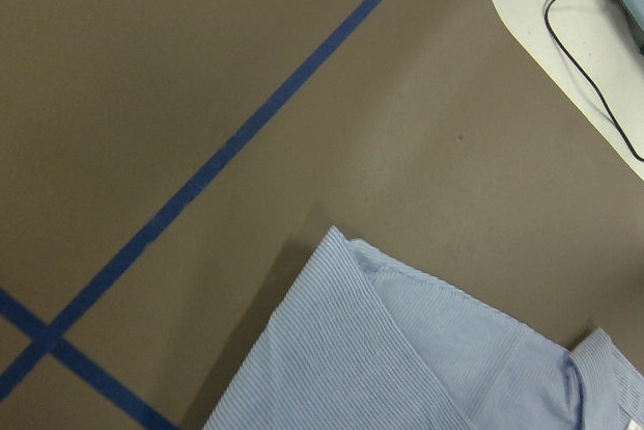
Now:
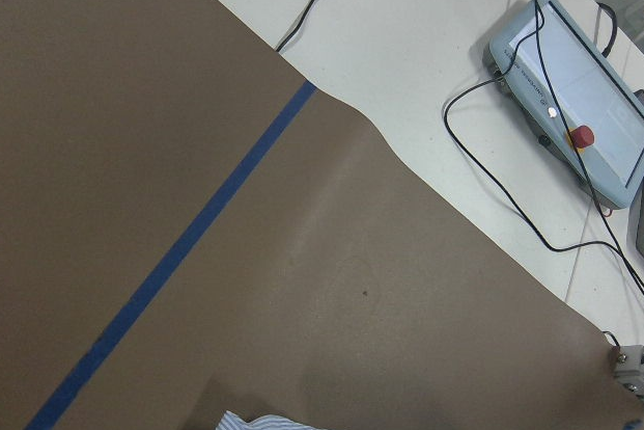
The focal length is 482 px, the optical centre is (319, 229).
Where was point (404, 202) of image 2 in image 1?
[505, 64]
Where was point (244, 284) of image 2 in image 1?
[356, 108]
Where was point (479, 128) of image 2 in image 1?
[579, 29]
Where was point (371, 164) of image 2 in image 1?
[477, 24]
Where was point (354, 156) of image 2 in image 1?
[462, 14]
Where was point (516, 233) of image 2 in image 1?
[604, 137]
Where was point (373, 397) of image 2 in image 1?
[459, 226]
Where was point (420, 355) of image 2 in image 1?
[504, 201]
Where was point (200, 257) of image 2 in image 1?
[321, 78]
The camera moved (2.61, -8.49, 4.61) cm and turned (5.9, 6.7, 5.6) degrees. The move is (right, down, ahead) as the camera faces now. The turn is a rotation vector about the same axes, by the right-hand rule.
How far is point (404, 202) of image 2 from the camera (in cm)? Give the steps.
Match in image 1: (505, 64)
Lens distortion: small
With the camera's turn undone = (505, 64) rotated by (-5.9, -6.7, -5.6) degrees = (425, 109)
Disparity in y = 109 - 202 = -93 px
Pixels from centre = 109 - 229 = -120 px
Depth = (focal length × move down - pixels from centre × move ahead) / disparity = (482 × (-8.49) - (-120) × 4.61) / (-93) = (-4092.18 - (-553.2)) / (-93) = -3538.98 / (-93) = 38.1 cm
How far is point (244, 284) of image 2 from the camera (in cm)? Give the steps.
Match in image 1: (356, 108)
Lens distortion: small
With the camera's turn undone = (356, 108) rotated by (-5.9, -6.7, -5.6) degrees = (290, 159)
Disparity in y = 159 - 284 = -125 px
Pixels from centre = 159 - 229 = -70 px
Depth = (focal length × move down - pixels from centre × move ahead) / disparity = (482 × (-8.49) - (-70) × 4.61) / (-125) = (-4092.18 - (-322.7)) / (-125) = -3769.48 / (-125) = 30.2 cm
